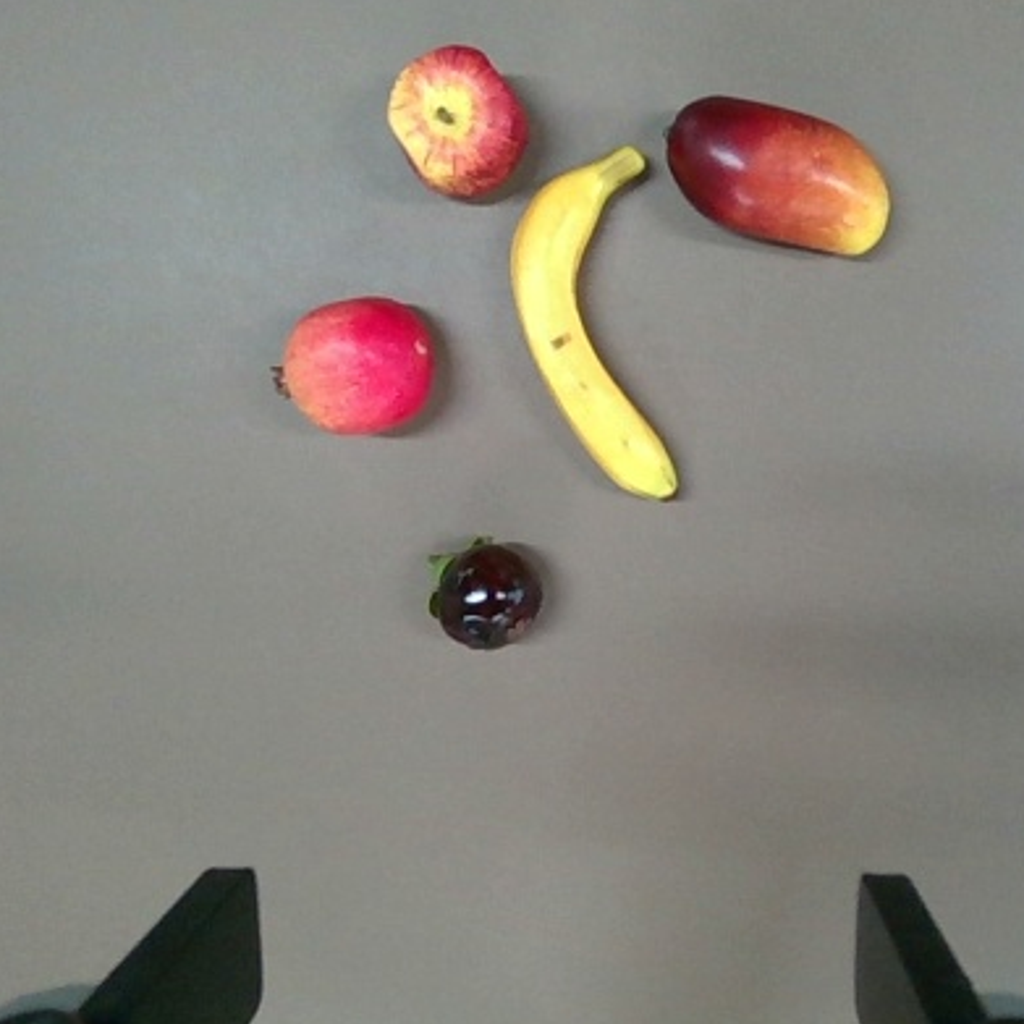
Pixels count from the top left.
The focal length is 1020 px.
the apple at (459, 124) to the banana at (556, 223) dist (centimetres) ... 6.9
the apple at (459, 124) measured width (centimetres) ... 6.1
